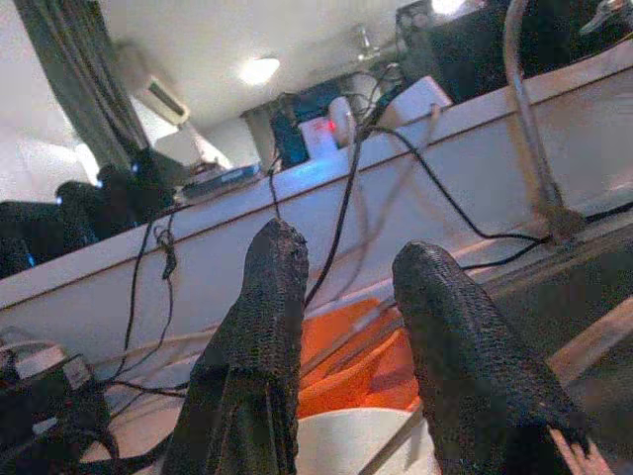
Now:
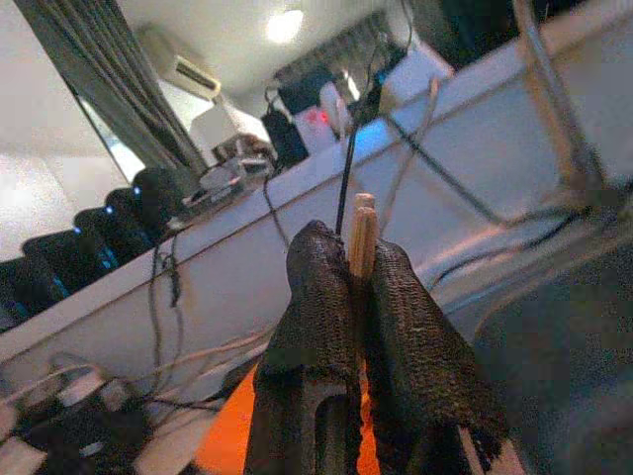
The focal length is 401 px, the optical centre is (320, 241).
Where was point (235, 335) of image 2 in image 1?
[217, 324]
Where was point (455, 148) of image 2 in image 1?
[446, 170]
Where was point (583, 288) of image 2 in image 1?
[550, 298]
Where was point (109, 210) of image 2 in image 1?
[99, 184]
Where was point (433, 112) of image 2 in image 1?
[432, 134]
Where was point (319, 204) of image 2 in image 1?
[321, 202]
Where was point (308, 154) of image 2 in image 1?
[309, 158]
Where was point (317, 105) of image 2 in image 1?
[325, 116]
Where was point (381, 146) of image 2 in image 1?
[383, 158]
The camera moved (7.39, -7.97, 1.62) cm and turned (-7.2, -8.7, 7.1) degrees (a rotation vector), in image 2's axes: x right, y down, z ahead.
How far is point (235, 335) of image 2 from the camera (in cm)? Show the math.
Same point in image 1: (217, 324)
Lens distortion: small
Corrected for the turn = (217, 324) rotated by (7.2, 8.7, -7.1) degrees = (289, 279)
Parallax in y = 279 - 335 = -56 px
Pixels from centre = 279 - 241 = 38 px
Depth = (focal length · move down - pixels from centre · move ahead) / parallax = (401 · (-7.97) - 38 · 1.62) / (-56) = (-3195.97 - 61.56) / (-56) = -3257.53 / (-56) = 58.2 cm
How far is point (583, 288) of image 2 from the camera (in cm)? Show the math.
Same point in image 1: (550, 298)
Lens distortion: small
Corrected for the turn = (550, 298) rotated by (7.2, 8.7, -7.1) degrees = (640, 215)
Parallax in y = 215 - 288 = -73 px
Pixels from centre = 215 - 241 = -26 px
Depth = (focal length · move down - pixels from centre · move ahead) / parallax = (401 · (-7.97) - (-26) · 1.62) / (-73) = (-3195.97 - (-42.12)) / (-73) = -3153.85 / (-73) = 43.2 cm
